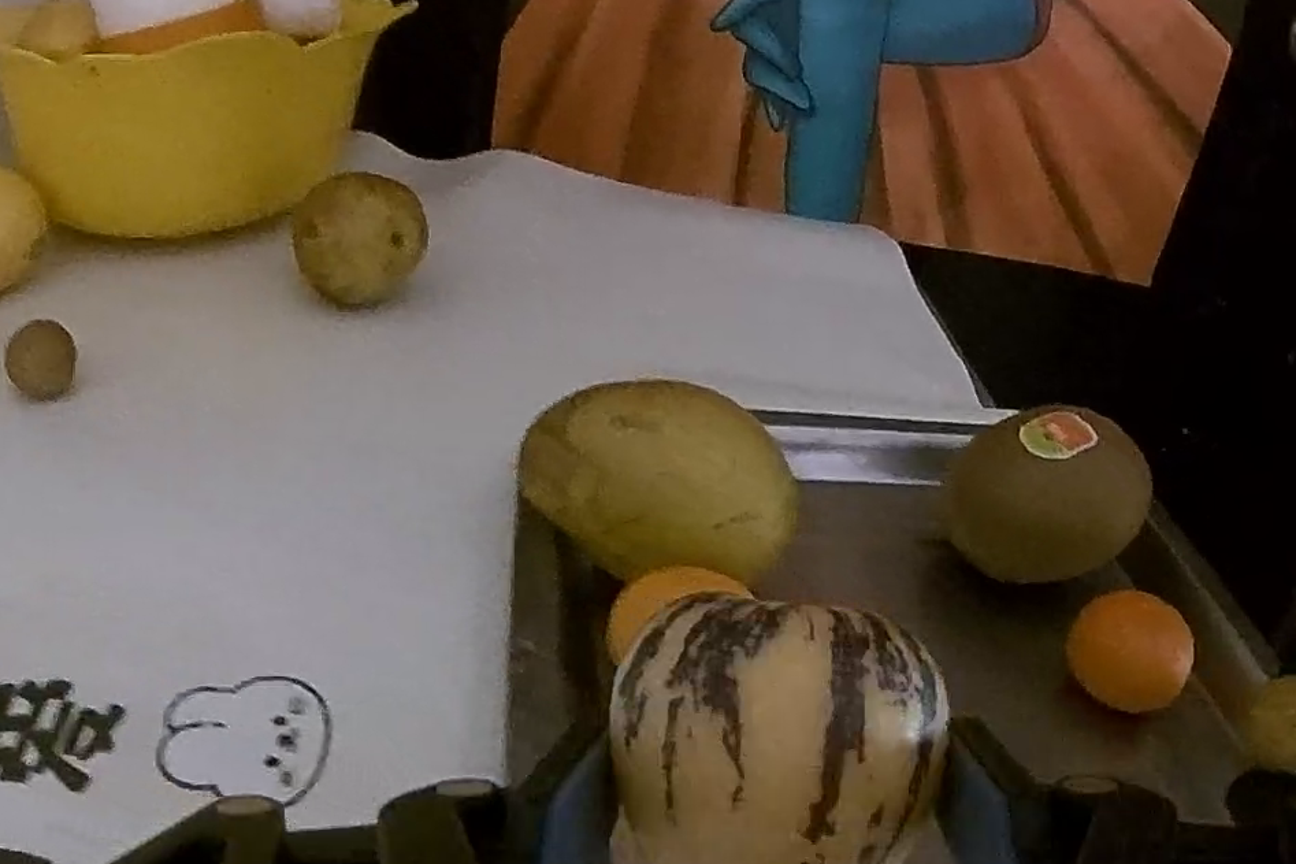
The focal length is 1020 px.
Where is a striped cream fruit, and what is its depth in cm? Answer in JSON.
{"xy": [776, 766], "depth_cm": 12.9}
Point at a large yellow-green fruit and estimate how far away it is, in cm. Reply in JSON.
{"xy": [661, 477], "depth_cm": 23.8}
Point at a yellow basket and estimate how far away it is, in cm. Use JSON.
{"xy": [185, 126], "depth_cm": 33.6}
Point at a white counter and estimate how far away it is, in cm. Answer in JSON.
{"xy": [245, 423], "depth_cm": 29.4}
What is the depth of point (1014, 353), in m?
0.919
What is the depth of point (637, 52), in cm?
72.2
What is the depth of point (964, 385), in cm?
42.1
